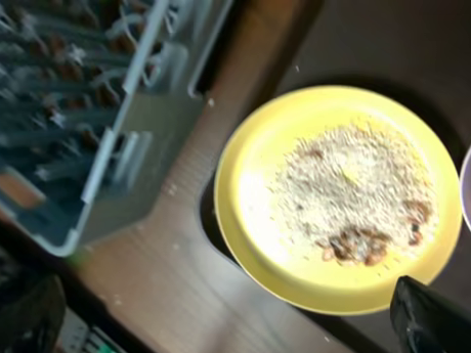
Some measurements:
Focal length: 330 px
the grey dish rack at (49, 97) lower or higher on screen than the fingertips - Higher
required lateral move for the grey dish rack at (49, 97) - Left
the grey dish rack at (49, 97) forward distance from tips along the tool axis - 30.5cm
